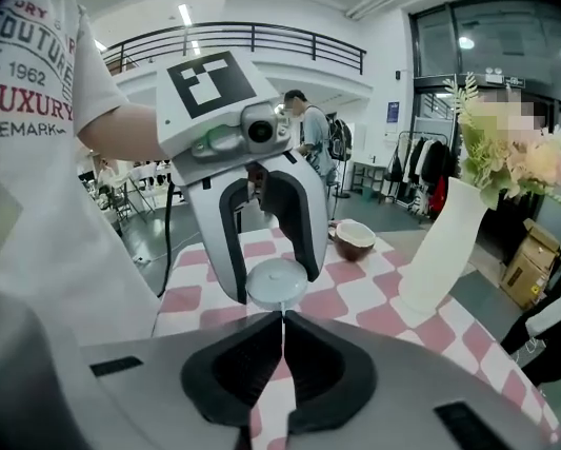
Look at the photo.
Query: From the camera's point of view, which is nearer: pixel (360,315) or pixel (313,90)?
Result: pixel (360,315)
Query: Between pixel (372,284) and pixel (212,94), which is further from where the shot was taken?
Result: pixel (372,284)
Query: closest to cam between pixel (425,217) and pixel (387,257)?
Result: pixel (387,257)
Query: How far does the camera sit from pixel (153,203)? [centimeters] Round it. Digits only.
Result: 283
